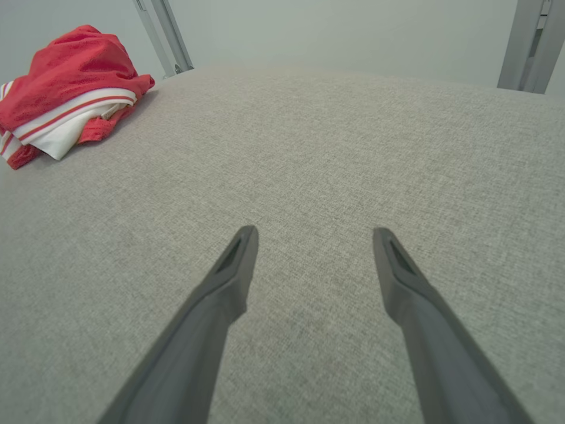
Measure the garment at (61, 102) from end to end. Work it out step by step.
True size ≈ 17.9 cm
Edge pixels: (1, 154), (124, 49)
Size in the image = √((124 - 1)² + (154 - 49)²) = 162 px
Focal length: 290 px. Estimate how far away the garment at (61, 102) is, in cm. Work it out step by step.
Depth = focal length × true size / size in the image = 290 × 17.9 / 162 = 32.0 cm
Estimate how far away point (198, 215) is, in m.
0.193
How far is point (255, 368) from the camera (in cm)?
11.9
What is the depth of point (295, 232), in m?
0.165
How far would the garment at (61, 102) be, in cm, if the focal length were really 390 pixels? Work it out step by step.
Depth = focal length × true size / size in the image = 390 × 17.9 / 162 = 43.1 cm
